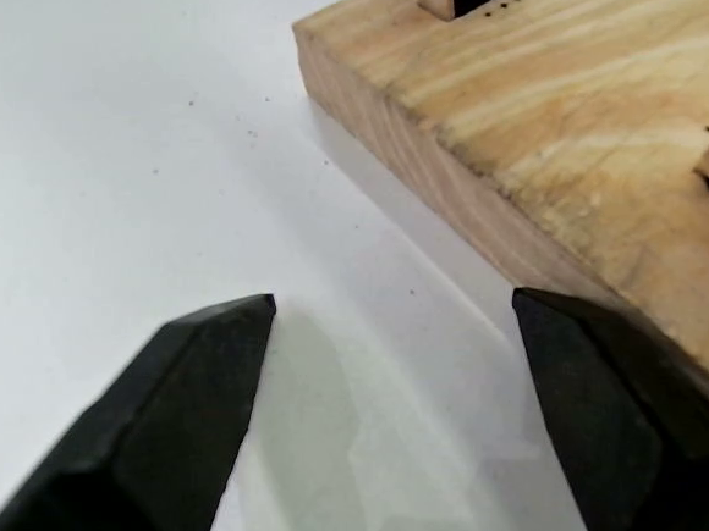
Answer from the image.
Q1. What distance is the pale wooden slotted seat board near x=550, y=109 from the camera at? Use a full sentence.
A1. The depth of the pale wooden slotted seat board near x=550, y=109 is 9.5 centimeters.

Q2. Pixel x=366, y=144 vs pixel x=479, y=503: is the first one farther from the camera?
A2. yes

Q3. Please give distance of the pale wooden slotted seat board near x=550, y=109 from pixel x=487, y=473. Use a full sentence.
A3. The distance of the pale wooden slotted seat board near x=550, y=109 from pixel x=487, y=473 is about 9.2 centimeters.

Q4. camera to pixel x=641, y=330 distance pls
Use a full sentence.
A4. The distance between the lens and pixel x=641, y=330 is 6.9 centimeters.

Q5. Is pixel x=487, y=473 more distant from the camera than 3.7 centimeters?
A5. yes

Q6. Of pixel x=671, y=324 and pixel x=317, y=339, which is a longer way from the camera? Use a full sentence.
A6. Between pixel x=671, y=324 and pixel x=317, y=339, the more distant from the lens is pixel x=317, y=339.

